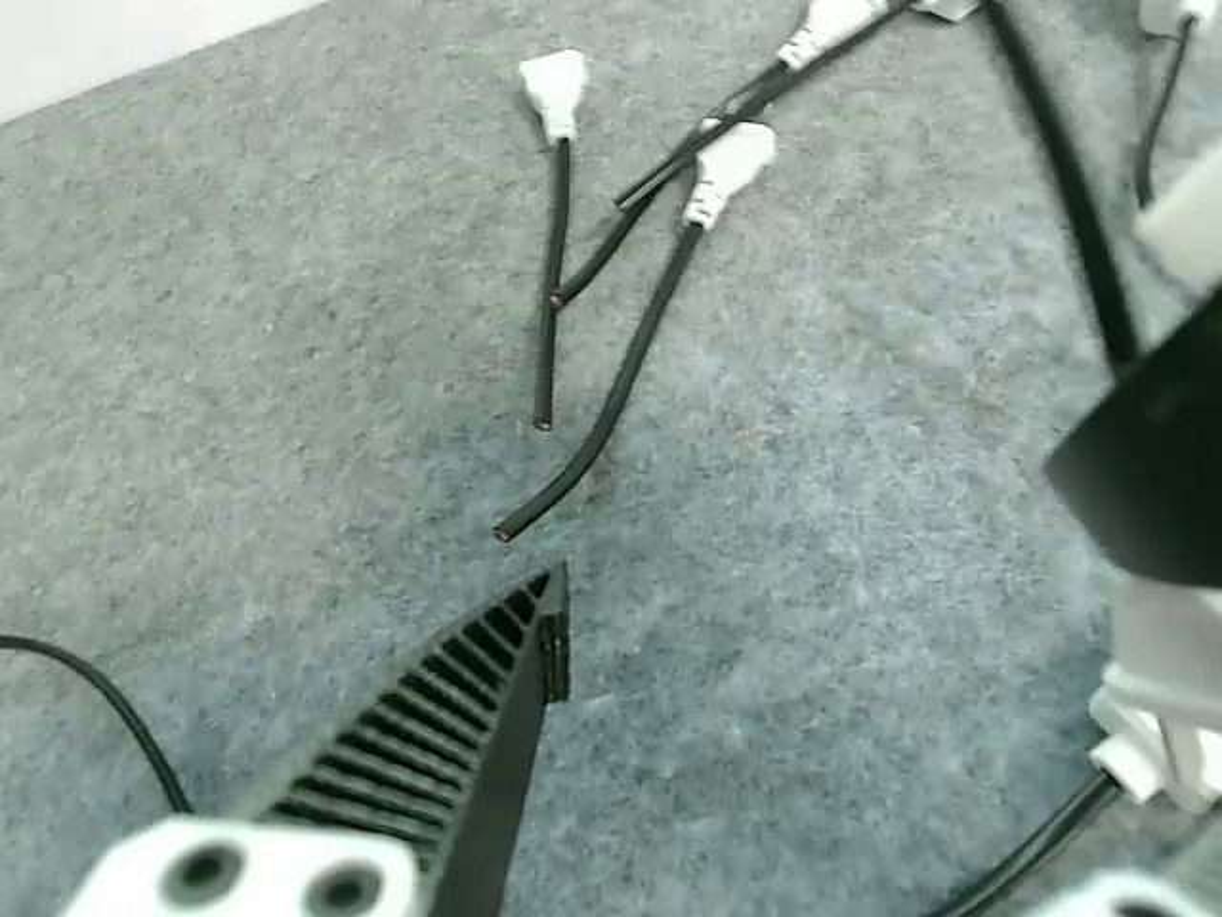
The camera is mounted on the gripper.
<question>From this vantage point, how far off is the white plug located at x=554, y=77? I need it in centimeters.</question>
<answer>Around 30.5 cm.</answer>
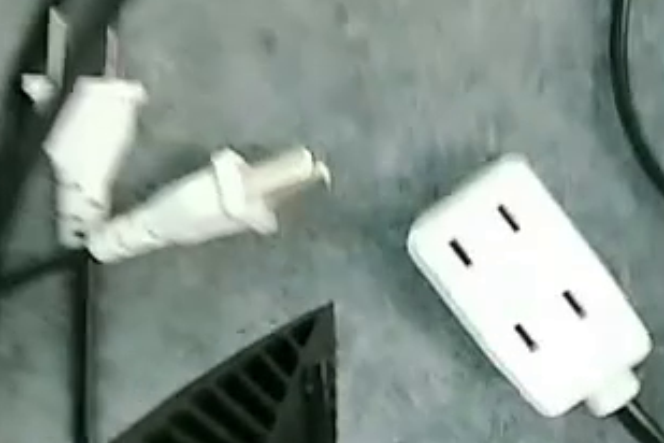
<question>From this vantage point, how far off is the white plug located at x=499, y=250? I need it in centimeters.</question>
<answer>Around 19.4 cm.</answer>
